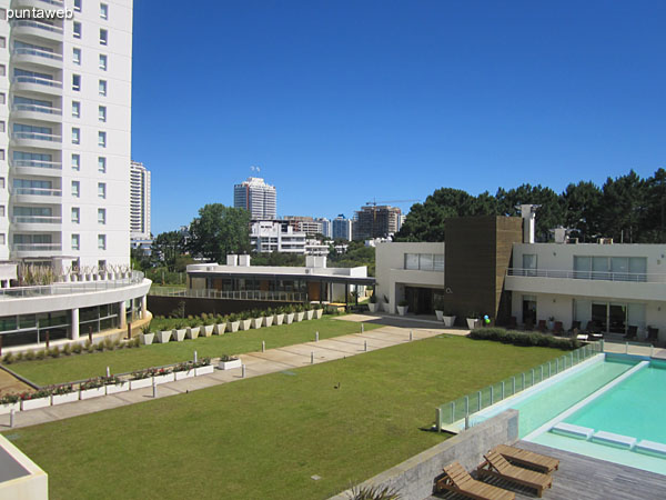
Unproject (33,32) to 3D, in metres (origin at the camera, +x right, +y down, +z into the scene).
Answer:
(-21.97, -15.94, 36.78)

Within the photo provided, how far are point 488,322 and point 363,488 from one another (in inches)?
979

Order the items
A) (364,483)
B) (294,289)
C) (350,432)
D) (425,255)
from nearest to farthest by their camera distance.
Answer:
(364,483)
(350,432)
(425,255)
(294,289)

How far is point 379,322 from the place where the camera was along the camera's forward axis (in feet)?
116

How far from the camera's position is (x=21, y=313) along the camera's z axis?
24.4 metres

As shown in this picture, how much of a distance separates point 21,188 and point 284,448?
34527mm

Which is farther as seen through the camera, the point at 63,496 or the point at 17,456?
the point at 63,496

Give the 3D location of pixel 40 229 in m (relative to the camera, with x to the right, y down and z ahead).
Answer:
(-21.98, -1.54, 37.62)

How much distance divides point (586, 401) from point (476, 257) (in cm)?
1592

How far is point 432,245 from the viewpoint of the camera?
3825cm

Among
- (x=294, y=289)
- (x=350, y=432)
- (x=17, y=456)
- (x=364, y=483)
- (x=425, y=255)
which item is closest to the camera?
(x=17, y=456)

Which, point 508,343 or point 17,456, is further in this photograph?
point 508,343

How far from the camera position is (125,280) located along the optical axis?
1284 inches

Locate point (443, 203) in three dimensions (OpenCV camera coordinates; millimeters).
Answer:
(17039, -7107, 77250)

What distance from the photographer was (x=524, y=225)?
3512 centimetres

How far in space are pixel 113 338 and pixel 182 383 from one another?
11.8 m

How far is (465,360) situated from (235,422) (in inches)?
502

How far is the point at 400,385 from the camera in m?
19.0

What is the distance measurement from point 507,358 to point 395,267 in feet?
57.1

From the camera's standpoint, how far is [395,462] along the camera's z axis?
38.4 ft

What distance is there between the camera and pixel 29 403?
51.7ft

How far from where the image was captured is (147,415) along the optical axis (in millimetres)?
15227

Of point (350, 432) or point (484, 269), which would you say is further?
point (484, 269)
